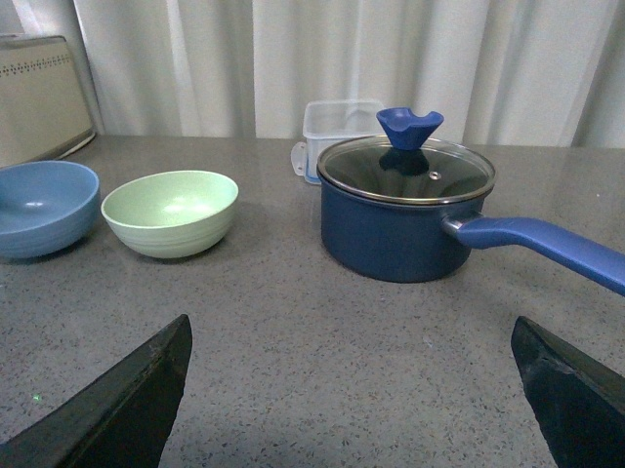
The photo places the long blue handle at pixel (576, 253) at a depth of 23.3 centimetres.
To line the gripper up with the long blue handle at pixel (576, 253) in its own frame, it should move 15.1 centimetres right and 5.5 centimetres down.
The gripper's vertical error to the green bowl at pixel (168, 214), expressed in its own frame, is 12.7 centimetres down.
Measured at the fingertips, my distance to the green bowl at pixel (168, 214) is 38.3 centimetres.
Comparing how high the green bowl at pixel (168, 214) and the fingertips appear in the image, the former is higher.
